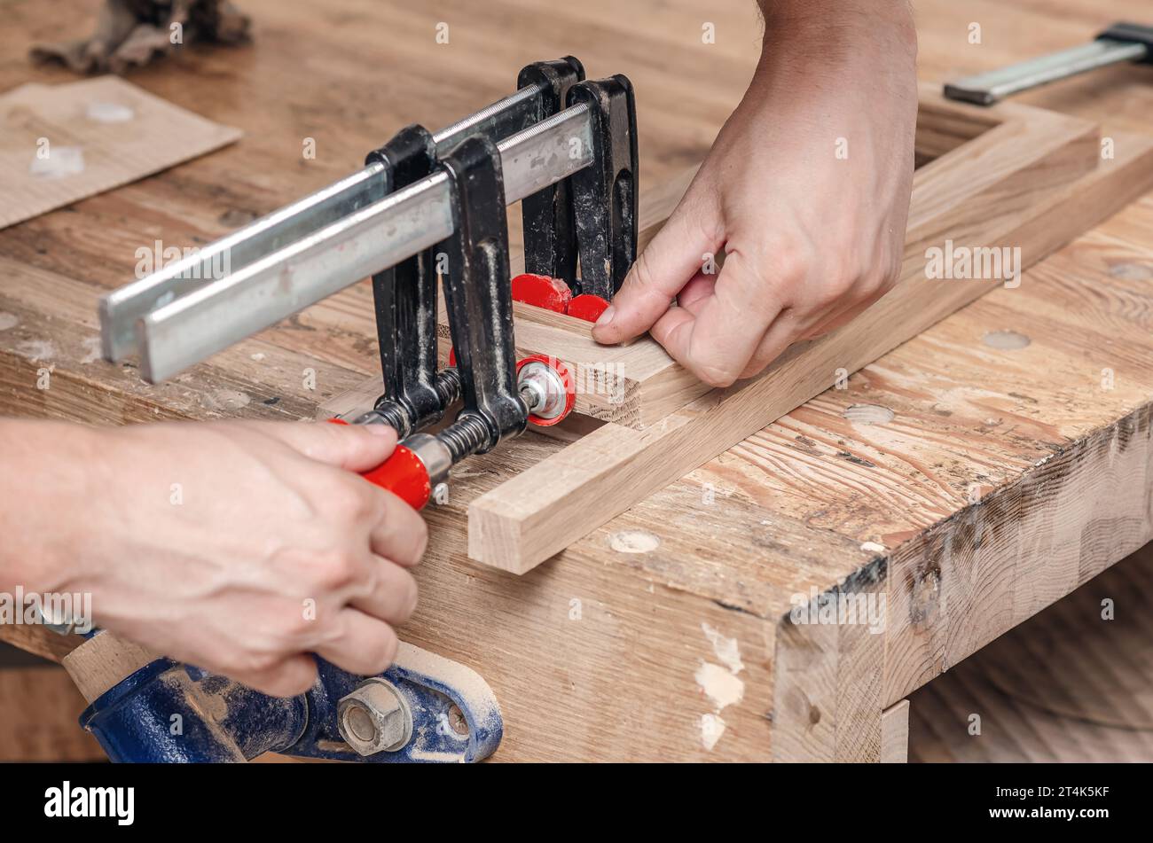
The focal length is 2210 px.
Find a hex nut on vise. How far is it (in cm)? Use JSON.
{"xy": [375, 718], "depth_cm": 90.5}
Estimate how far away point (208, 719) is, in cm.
89.0
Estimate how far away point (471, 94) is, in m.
1.346
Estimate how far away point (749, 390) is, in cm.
93.0
